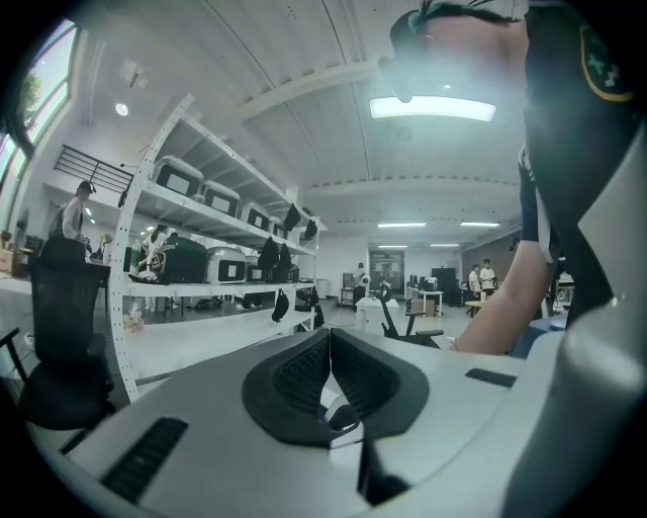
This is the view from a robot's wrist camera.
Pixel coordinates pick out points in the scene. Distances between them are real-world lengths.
The Euclidean distance from the spot at pixel (x=221, y=229) to the spot at pixel (x=245, y=136) measures 4.3 ft.
Looking through the camera, the white metal shelving rack @ (x=192, y=219) is about 2.5 ft away.
Measured from the camera, the spot at pixel (x=284, y=155) is 6.7 ft away.
